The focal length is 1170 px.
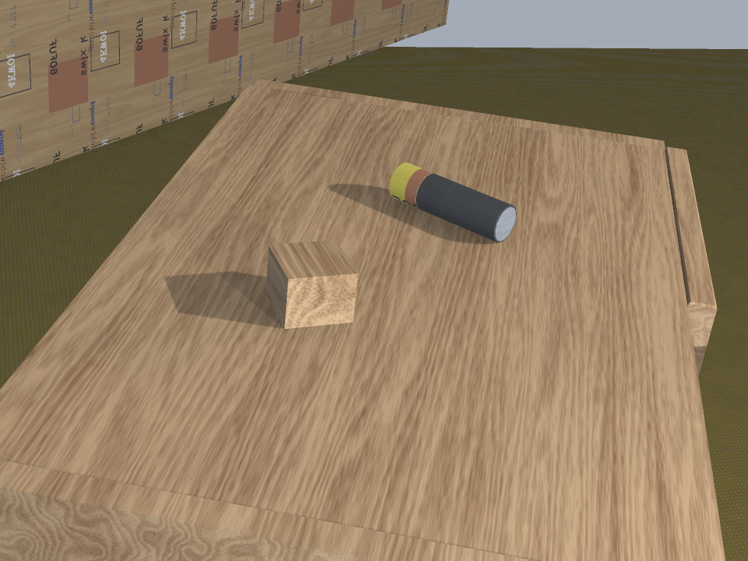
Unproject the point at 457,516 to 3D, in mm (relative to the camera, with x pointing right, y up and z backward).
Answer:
(30, -84, -419)

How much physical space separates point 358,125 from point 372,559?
39.8cm

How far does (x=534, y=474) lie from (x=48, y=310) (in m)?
2.759

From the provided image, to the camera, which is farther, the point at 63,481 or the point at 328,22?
the point at 328,22

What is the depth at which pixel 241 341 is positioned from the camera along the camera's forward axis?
1.659 ft

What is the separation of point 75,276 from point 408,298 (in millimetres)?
2789

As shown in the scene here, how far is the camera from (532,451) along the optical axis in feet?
1.499

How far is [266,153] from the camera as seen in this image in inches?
27.10

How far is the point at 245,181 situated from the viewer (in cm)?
65.2

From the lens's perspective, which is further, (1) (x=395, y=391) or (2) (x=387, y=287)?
(2) (x=387, y=287)

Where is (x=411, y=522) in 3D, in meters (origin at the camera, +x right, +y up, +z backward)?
(0.013, -0.085, -0.413)

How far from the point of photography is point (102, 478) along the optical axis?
417 mm

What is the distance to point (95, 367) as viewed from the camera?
1.567ft

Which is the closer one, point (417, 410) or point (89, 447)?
point (89, 447)

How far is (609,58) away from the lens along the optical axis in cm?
549.5

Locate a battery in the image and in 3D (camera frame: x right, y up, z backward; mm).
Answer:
(453,202), at (42, 41, -617)

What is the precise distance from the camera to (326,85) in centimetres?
478.0

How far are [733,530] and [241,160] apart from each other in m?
2.142
